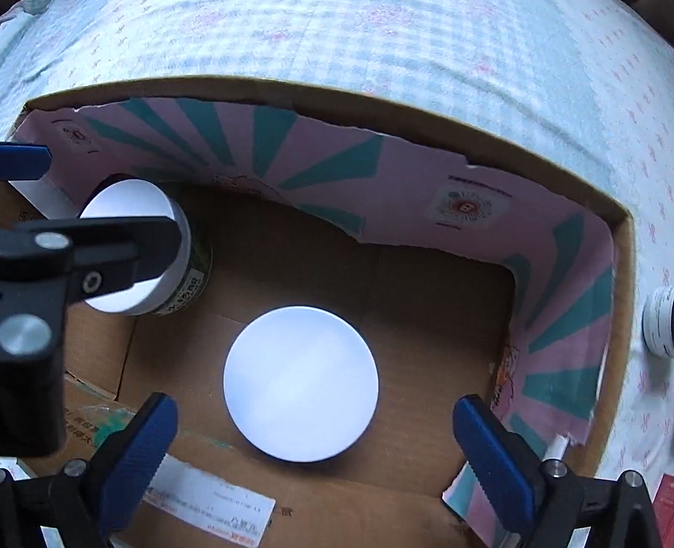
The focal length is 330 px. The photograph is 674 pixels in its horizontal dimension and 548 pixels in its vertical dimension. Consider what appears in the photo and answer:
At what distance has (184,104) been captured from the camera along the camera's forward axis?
0.352ft

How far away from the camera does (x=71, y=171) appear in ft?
0.519

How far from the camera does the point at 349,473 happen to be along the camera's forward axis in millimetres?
154

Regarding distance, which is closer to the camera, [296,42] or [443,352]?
[443,352]

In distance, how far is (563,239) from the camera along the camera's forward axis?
0.371ft

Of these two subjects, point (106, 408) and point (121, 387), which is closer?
point (106, 408)

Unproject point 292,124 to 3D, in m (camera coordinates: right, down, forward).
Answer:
(-0.015, -0.053, 0.106)

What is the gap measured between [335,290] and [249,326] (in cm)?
5.4

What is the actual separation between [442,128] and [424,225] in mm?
59

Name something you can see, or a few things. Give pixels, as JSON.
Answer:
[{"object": "open cardboard box", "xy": [622, 271]}]

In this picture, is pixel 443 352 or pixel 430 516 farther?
pixel 443 352

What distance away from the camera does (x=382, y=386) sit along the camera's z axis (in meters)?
0.164

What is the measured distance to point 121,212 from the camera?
0.133 m

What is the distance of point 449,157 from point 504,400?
11.8cm

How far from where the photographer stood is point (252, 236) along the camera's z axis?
180 mm

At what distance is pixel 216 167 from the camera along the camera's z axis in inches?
6.07

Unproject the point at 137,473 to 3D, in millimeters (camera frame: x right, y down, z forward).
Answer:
(-57, 56, 68)

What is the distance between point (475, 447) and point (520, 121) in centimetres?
21.4
